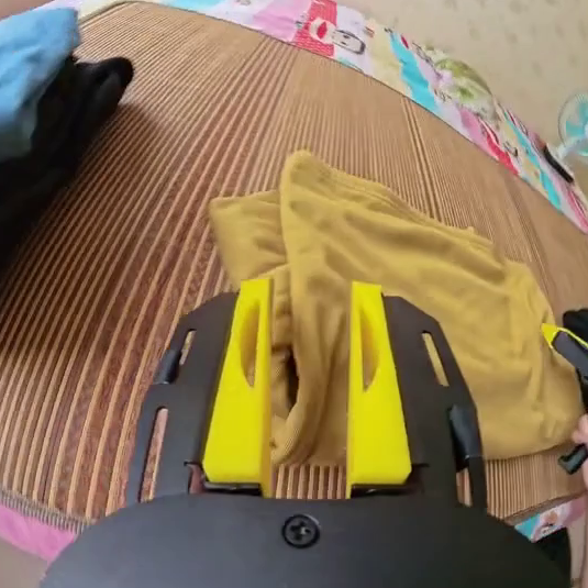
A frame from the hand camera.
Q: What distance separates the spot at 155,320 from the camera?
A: 264mm.
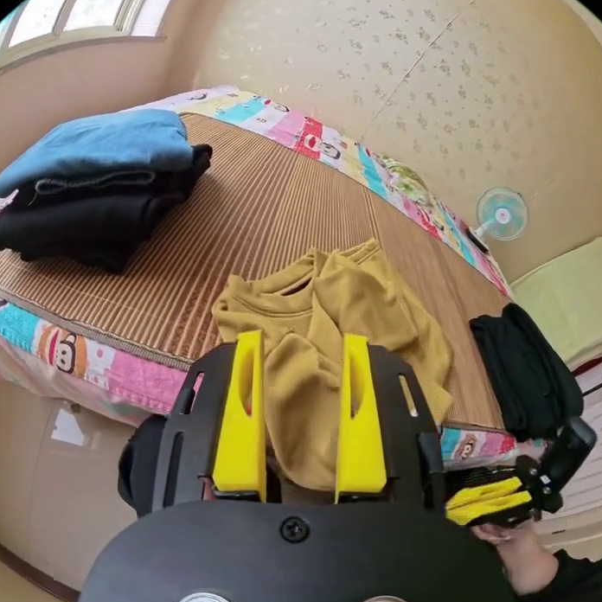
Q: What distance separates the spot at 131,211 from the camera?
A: 271mm.
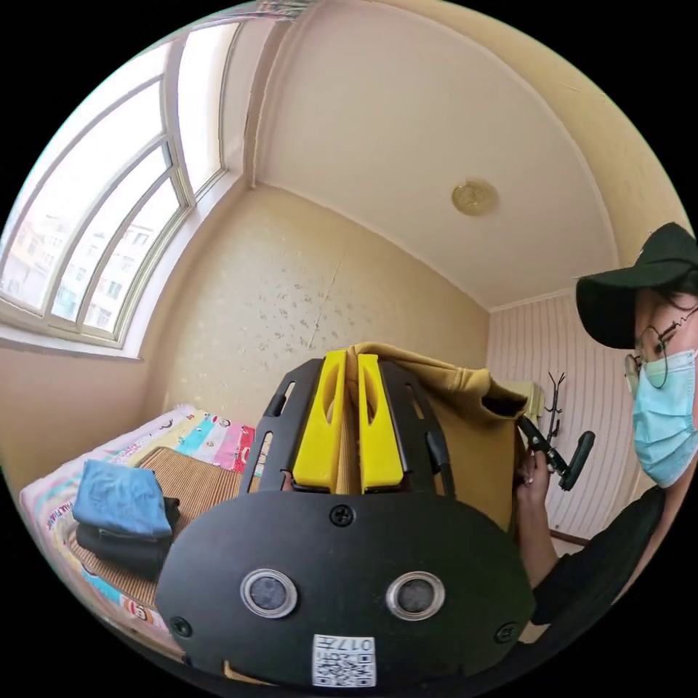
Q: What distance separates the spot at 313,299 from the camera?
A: 2123mm.
